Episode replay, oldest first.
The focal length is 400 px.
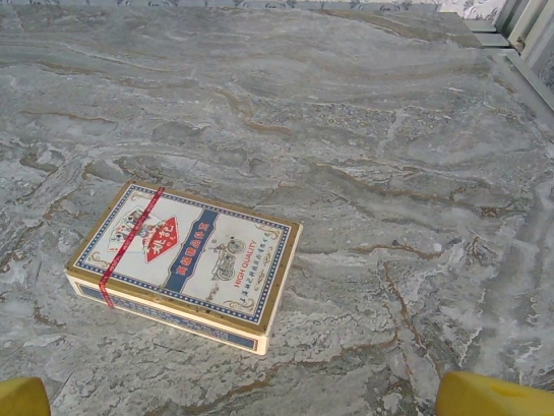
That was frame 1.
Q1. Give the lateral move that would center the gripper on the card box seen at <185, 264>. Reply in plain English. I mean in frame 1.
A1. The lateral move that lines the hand up with the card box seen at <185, 264> is 23 mm to the left.

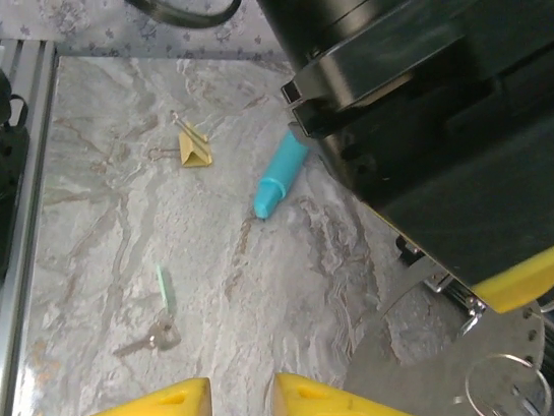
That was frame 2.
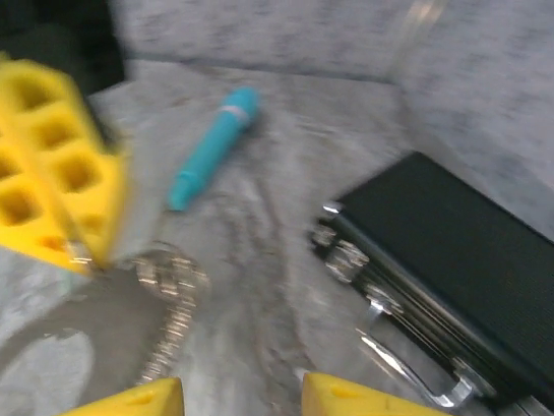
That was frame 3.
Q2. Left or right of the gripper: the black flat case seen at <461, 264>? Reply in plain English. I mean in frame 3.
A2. The lateral correction needed for the black flat case seen at <461, 264> is to the right.

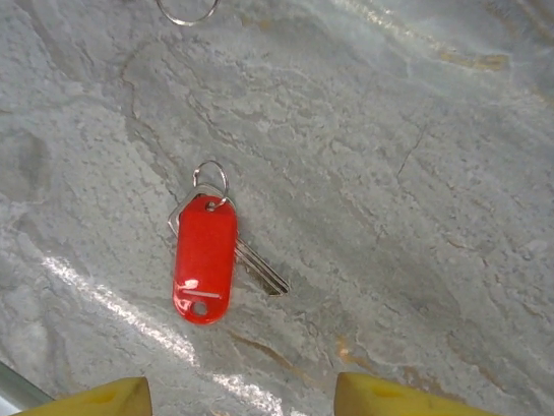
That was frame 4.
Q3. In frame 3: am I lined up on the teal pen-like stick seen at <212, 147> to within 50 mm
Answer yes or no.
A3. Yes.

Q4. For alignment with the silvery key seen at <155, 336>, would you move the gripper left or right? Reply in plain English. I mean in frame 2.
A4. In the photo, the silvery key seen at <155, 336> is found to the left of the gripper.

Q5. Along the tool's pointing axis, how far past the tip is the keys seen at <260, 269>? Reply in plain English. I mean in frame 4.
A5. Along the gripper's pointing direction, the keys seen at <260, 269> lies ahead of the fingertips by 63 mm.

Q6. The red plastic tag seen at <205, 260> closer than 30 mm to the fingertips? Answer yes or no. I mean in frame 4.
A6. No.

